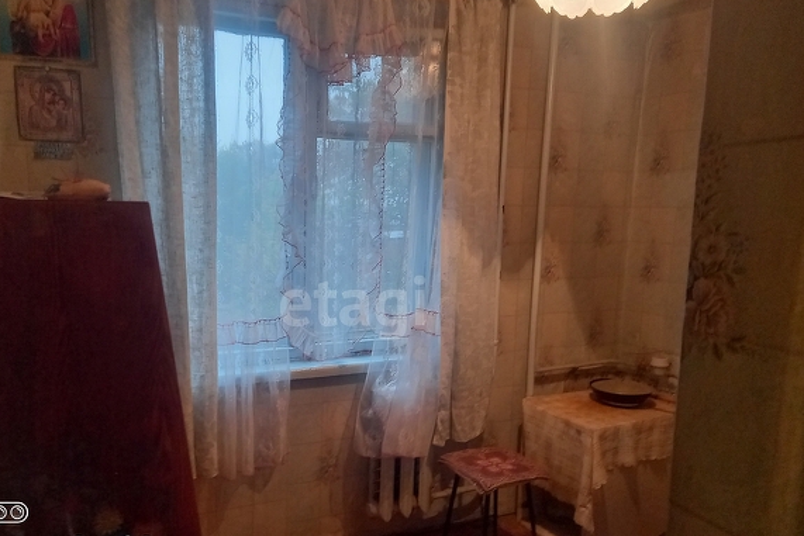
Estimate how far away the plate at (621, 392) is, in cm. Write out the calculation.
Edge pixels: (589, 388), (651, 394)
True span ≈ 30.1 cm
Span in pixels = √((651 − 589)² + (394 − 388)²) = 62 px
Focal length ≈ 650 px
Depth = focal length × true span / span in pixels = 650 × 30.1 / 62 = 315.6 cm
